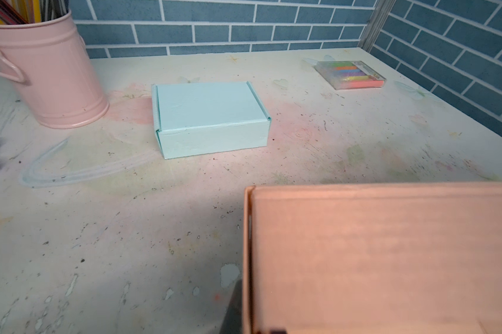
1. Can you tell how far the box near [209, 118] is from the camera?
26.6 centimeters.
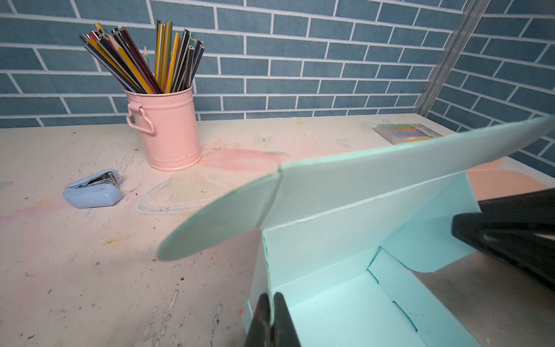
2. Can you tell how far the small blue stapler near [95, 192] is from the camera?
25.4 centimeters.
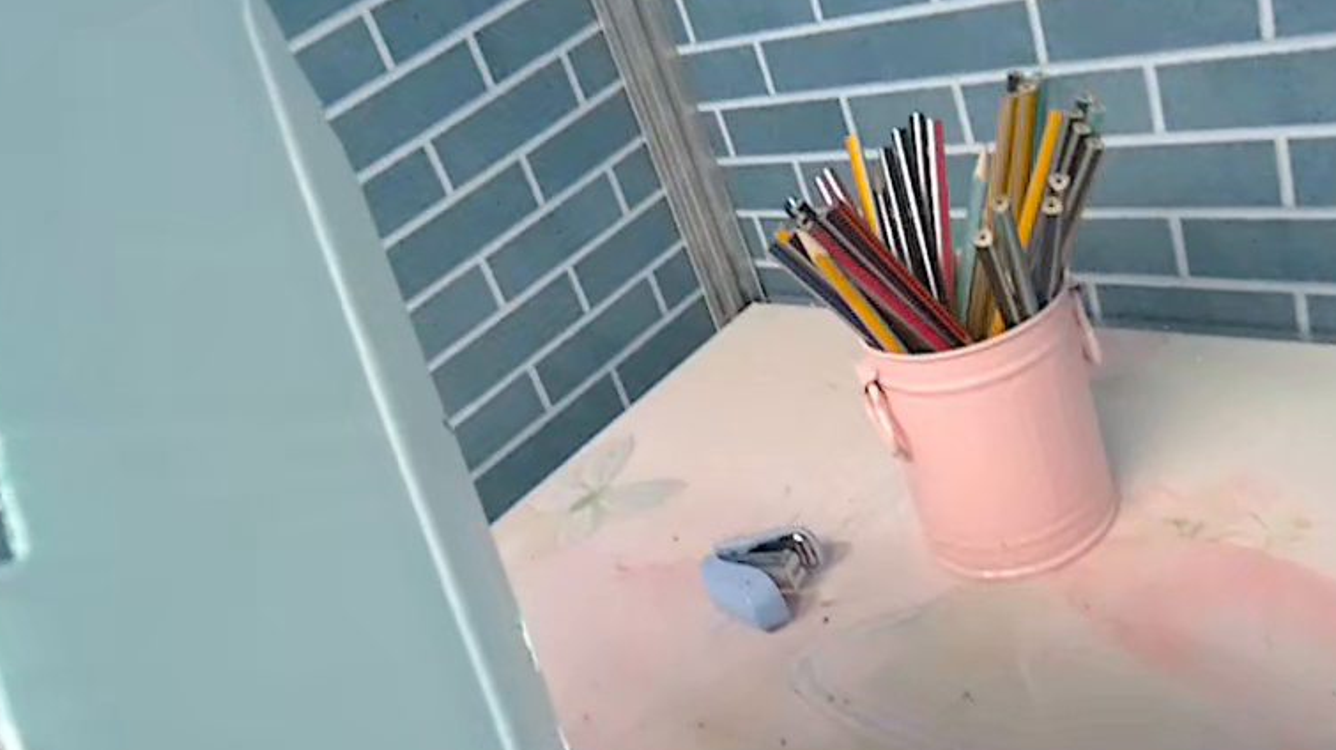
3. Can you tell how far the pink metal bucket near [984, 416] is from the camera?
51.4 centimeters.
